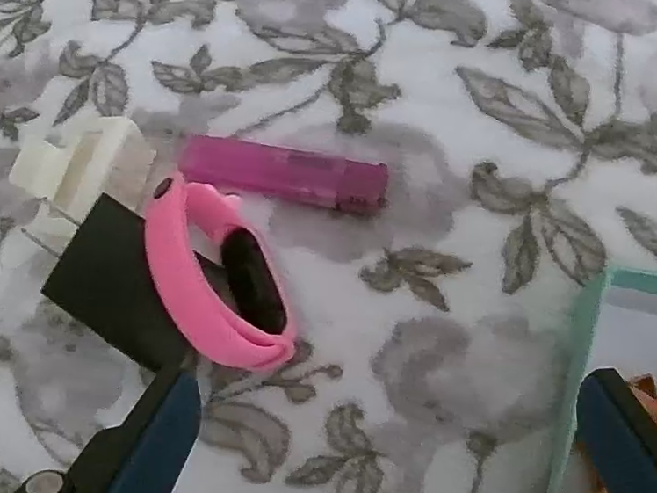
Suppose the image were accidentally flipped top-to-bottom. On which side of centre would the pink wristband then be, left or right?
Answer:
left
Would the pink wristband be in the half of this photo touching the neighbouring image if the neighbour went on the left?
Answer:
yes
